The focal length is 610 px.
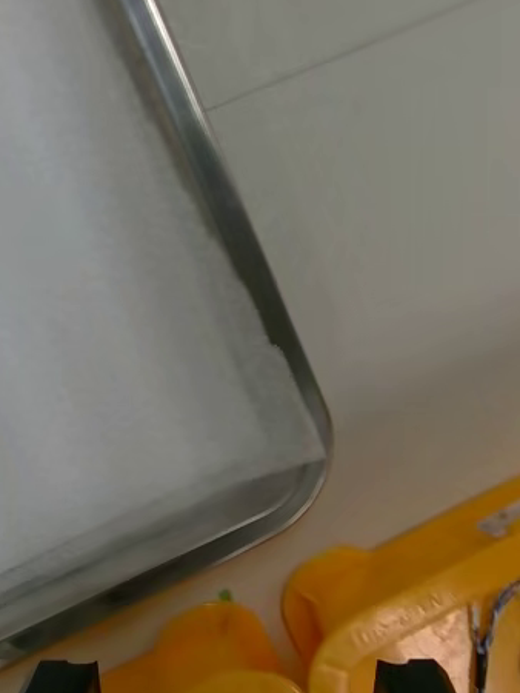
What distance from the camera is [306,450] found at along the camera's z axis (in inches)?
9.06

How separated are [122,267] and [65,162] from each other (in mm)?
45

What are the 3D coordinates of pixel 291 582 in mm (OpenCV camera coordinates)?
(14, 106, 268)

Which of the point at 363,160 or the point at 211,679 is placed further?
the point at 363,160

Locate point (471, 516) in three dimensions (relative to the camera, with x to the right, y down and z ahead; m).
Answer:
(0.094, 0.076, 0.269)

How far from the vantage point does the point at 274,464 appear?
25.6 centimetres

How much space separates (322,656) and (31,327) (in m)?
0.162

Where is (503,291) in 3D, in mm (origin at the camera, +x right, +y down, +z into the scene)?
(110, -24, 280)

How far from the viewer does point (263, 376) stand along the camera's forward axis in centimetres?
25.6

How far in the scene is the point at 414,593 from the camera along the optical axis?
0.205 meters

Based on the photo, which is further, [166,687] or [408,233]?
[408,233]

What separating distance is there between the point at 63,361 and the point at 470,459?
18.7 cm

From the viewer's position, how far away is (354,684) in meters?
0.206

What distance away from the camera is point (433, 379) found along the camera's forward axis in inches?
10.88

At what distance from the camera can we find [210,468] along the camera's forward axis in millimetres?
252

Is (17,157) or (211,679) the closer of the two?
(211,679)

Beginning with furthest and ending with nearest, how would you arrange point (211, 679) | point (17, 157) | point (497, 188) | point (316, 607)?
point (497, 188)
point (316, 607)
point (17, 157)
point (211, 679)

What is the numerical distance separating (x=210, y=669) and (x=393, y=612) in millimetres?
70

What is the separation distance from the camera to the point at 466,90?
0.270 metres

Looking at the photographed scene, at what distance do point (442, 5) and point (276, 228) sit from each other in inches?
4.63

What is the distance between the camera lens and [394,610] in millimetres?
204

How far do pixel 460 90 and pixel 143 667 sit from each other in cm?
27.9

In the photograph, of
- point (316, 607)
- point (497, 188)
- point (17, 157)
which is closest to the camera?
point (17, 157)
